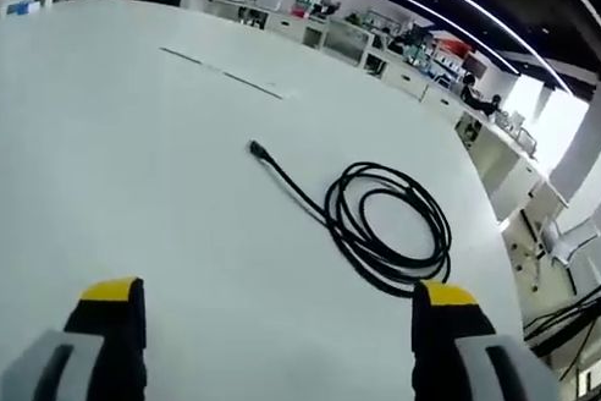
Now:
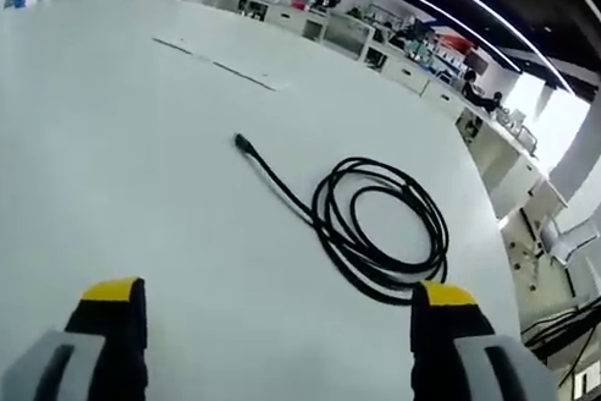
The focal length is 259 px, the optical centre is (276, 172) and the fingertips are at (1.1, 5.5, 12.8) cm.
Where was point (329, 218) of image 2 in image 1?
[341, 218]
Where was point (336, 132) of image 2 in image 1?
[342, 138]
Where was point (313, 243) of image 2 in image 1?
[326, 242]
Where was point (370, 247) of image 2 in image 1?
[380, 244]
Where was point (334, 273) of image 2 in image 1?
[347, 269]
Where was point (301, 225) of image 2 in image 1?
[315, 225]
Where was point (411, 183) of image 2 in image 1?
[414, 186]
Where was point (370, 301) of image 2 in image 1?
[380, 294]
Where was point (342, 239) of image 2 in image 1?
[354, 237]
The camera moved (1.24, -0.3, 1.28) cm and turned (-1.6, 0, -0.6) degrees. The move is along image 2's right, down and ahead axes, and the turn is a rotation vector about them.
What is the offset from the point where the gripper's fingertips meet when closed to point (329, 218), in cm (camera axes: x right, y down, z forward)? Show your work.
Same point in image 1: (341, 218)
Lens distortion: small
Without the rotation = (341, 218) rotated by (1.6, 0, 0.6) degrees = (340, 211)
Shift in x = 340 - 329 = 11 px
Pixels from centre = 340 - 276 = 64 px
Depth = (focal length * move right - pixels from centre * move ahead) / shift = (259 * 1.24 - 64 * 1.28) / 11 = (321.16 - 81.92) / 11 = 239.24 / 11 = 21.7 cm
Right of the camera ~ 4.6 cm
Down from the camera ~ 4.0 cm
Offset = (right, down, depth) - fingertips = (4.6, 4.0, 21.7) - (1.1, 5.5, 12.8) = (3.5, -1.5, 8.9) cm
Between the fingers? no
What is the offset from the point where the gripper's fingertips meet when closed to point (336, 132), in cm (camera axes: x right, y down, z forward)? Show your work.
Same point in image 1: (342, 138)
Lens distortion: small
Without the rotation = (342, 138) rotated by (1.6, 0, 0.6) degrees = (343, 131)
Shift in x = 343 - 336 = 7 px, too small to triangulate
Estimated depth ~ 34.2 cm
Right of the camera ~ 8.1 cm
Down from the camera ~ -5.4 cm
Offset = (right, down, depth) - fingertips = (8.1, -5.4, 34.2) - (1.1, 5.5, 12.8) = (7.0, -10.9, 21.4) cm
Between the fingers? no
